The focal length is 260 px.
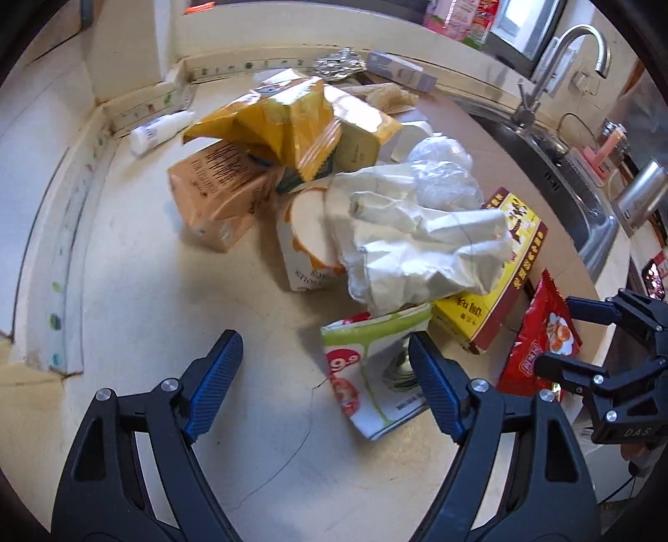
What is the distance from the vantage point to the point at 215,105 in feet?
0.834

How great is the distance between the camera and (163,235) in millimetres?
142

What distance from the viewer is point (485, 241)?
0.111 m

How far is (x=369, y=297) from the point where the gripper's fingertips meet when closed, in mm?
37

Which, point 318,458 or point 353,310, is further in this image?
point 353,310

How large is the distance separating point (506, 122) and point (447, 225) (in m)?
0.703

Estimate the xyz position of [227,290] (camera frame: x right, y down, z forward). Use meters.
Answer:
(-0.057, 0.013, 0.135)

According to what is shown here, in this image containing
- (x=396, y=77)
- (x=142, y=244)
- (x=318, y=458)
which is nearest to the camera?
(x=318, y=458)

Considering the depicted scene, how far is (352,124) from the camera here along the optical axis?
14.8 cm

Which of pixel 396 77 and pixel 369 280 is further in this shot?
pixel 396 77

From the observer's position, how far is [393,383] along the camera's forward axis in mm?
112

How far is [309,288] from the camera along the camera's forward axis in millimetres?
136

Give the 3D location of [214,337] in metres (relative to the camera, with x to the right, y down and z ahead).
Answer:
(-0.059, 0.036, 0.119)

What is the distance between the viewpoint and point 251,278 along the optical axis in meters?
0.141

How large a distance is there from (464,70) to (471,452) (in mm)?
757

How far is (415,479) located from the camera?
0.098 meters

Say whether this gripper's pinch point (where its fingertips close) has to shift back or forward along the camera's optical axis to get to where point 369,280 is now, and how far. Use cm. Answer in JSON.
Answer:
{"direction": "back", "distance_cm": 2.7}

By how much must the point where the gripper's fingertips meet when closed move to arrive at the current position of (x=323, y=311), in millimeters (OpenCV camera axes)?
(-3, -11, 9)

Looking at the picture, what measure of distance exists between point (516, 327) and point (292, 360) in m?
0.169

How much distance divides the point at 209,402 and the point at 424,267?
0.331ft

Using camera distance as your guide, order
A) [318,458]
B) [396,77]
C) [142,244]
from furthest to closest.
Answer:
[396,77], [142,244], [318,458]

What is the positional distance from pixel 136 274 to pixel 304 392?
120mm

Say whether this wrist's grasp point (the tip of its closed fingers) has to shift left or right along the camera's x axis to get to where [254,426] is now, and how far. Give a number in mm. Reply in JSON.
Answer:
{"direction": "left", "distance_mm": 36}

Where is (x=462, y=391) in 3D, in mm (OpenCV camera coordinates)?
(45, 42, 72)

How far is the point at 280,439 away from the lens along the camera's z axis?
10.0 centimetres

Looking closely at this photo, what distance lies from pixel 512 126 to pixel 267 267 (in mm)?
763

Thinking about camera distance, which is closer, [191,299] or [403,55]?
[191,299]
